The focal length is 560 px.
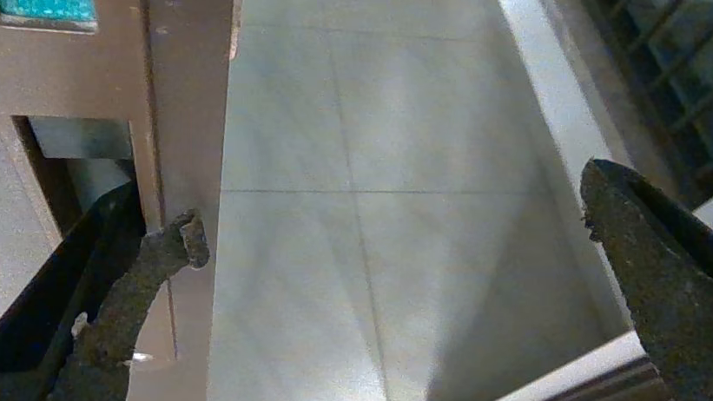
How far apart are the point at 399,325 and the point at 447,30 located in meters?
0.94

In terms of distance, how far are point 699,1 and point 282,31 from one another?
103.4cm

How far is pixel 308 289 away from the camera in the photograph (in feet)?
4.20

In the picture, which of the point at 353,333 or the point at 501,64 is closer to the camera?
the point at 353,333

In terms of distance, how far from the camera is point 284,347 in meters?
1.21

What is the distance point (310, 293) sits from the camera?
4.187 feet

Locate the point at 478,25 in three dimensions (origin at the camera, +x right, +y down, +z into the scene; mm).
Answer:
(381, -549, 1788)

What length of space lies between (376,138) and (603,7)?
69.8 centimetres

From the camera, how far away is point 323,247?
4.380 feet

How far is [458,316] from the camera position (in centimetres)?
134.0

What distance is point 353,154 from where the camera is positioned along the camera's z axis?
147.0 centimetres

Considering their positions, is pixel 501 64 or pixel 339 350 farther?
pixel 501 64

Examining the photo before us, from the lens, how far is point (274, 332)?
1218 mm

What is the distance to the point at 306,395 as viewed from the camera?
1.18m

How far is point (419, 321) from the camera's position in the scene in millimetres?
1313

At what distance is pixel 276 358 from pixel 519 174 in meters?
0.83

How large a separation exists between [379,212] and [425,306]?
10.13 inches

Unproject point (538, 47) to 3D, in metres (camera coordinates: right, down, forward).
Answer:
(0.525, -0.441, 1.647)

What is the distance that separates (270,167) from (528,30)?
0.89 meters

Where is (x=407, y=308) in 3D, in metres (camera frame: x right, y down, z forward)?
(0.119, 0.253, 1.319)
